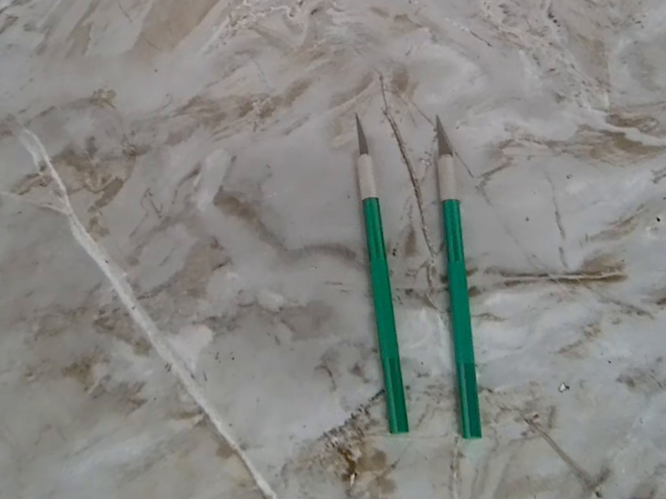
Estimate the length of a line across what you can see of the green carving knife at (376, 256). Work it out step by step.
True span ≈ 13.0 cm
Edge pixels: (360, 123), (399, 433)
Span in pixels = √((399 - 360)² + (433 - 123)²) = 312 px
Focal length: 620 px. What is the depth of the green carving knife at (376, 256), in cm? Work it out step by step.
Depth = focal length · true span / span in pixels = 620 · 13.0 / 312 = 25.8 cm
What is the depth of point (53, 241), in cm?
28.5
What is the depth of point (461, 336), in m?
0.256
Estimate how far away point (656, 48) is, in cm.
30.6
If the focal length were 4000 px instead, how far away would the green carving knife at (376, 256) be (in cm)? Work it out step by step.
Depth = focal length · true span / span in pixels = 4000 · 13.0 / 312 = 166.7 cm
